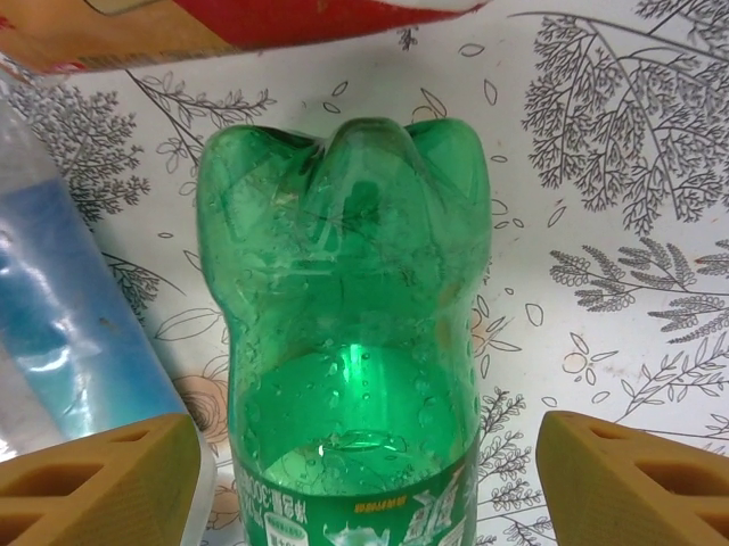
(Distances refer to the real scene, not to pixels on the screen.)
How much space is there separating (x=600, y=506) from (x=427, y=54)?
0.11m

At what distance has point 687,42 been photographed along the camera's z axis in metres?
0.12

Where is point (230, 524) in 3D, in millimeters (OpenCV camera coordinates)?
(-48, 91, 160)

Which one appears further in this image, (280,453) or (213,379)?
(213,379)

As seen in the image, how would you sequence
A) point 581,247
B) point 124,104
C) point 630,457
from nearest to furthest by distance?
point 630,457 → point 124,104 → point 581,247

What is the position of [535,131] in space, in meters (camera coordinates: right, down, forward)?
(0.048, -0.040, 0.127)

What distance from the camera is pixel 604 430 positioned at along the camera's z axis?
8.1 centimetres

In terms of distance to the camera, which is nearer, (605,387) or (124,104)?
(124,104)

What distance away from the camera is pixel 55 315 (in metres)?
0.12

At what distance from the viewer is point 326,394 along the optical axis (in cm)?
8.7

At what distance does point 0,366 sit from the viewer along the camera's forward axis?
5.38 inches

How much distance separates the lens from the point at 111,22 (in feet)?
0.23

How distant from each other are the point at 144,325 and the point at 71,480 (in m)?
0.07

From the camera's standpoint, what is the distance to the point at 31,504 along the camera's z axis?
60 mm

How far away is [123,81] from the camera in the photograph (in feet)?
0.38

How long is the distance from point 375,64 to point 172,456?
10.4 cm

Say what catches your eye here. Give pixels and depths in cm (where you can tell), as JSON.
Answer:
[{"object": "counter", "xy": [615, 137], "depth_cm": 12.9}, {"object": "red-labelled bottle", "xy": [239, 30], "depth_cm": 7.7}, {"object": "green bottle", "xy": [347, 330]}, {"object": "blue bottle", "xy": [68, 330], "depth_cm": 12.7}]
